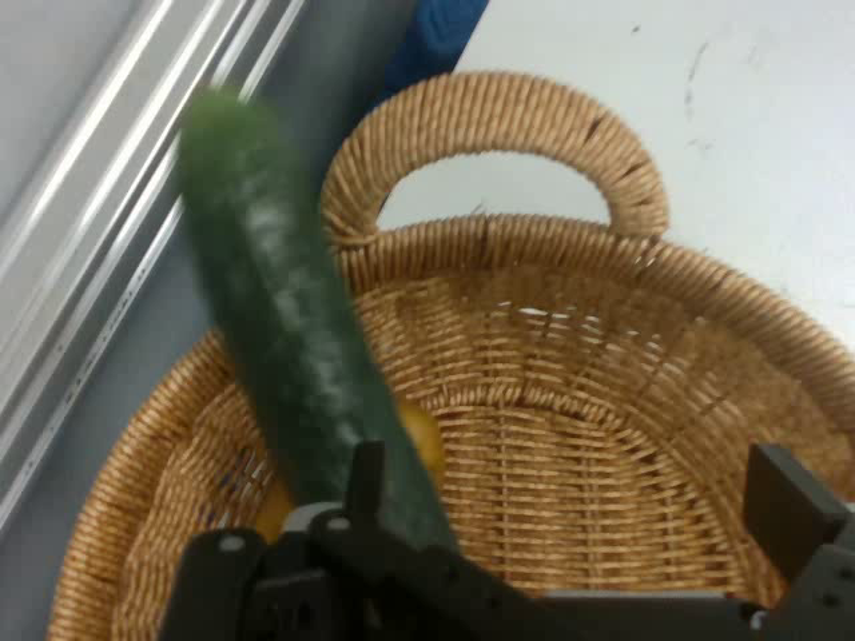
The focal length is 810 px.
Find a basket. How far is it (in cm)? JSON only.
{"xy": [601, 370], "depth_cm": 30.4}
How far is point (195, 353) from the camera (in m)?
0.262
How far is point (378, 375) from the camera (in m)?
0.227
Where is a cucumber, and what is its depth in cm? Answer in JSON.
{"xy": [274, 287], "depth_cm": 21.7}
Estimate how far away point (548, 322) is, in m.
0.299
